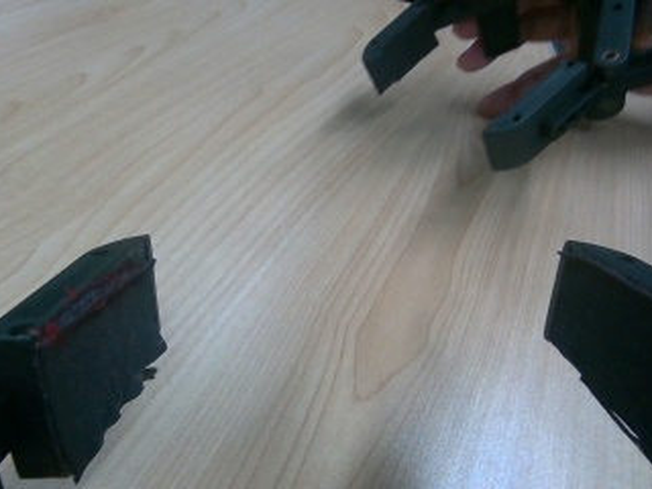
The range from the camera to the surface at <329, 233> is 187 millimetres.
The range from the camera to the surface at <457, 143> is 249 millimetres.
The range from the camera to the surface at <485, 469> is 127 millimetres.
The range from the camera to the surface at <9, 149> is 201 millimetres.
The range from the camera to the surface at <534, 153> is 165 millimetres.
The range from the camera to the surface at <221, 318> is 152 millimetres.
